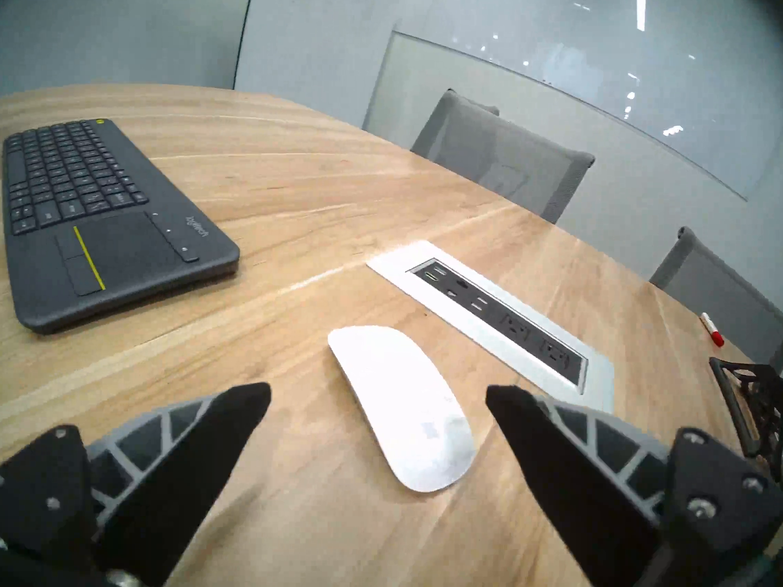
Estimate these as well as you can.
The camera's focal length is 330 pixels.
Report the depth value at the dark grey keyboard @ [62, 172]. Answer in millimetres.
240 mm
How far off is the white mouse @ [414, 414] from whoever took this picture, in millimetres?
172 mm
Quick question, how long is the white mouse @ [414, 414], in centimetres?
10.8 cm
